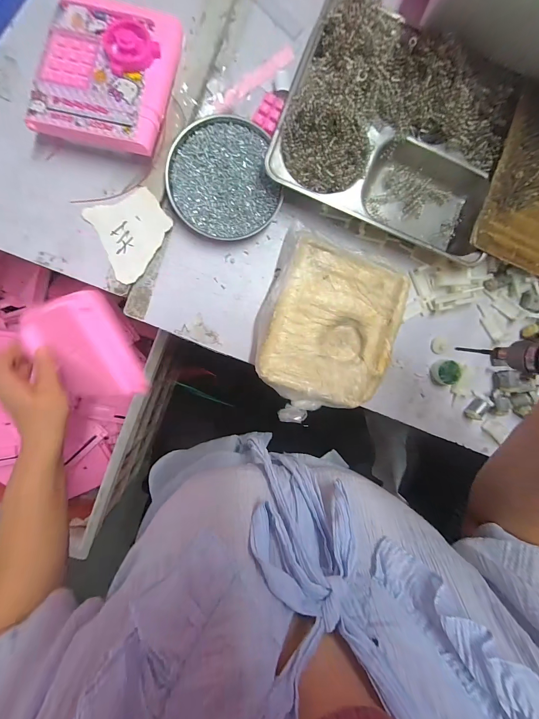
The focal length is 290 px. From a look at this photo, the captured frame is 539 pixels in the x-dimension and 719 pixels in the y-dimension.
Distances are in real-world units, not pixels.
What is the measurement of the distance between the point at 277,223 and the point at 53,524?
46.0 cm

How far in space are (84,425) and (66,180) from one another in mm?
550

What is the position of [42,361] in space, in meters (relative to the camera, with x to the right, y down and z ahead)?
(-0.280, 0.003, 0.356)

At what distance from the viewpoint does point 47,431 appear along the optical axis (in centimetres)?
36.1

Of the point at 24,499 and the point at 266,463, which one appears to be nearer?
the point at 266,463

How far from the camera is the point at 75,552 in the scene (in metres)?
0.623

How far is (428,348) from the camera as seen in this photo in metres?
0.405

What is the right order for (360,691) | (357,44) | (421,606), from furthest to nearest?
(357,44) > (421,606) > (360,691)

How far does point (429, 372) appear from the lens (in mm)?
408

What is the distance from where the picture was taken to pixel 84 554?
62.3 centimetres

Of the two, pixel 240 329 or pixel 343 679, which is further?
pixel 240 329

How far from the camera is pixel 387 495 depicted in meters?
0.314

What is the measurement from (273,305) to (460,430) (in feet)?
1.041

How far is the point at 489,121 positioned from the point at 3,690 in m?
0.676

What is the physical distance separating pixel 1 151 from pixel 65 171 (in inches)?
2.91

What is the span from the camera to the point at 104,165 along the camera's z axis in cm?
34.4

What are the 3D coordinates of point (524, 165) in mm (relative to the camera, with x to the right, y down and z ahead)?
(292, -222, 338)

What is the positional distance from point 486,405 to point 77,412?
0.803 m

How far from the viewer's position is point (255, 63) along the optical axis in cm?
35.1

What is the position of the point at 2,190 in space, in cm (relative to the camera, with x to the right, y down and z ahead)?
(-31.7, -20.1, 34.0)

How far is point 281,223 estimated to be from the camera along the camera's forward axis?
0.370 meters

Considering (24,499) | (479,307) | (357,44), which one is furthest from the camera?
(479,307)

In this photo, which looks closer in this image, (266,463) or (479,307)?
(266,463)
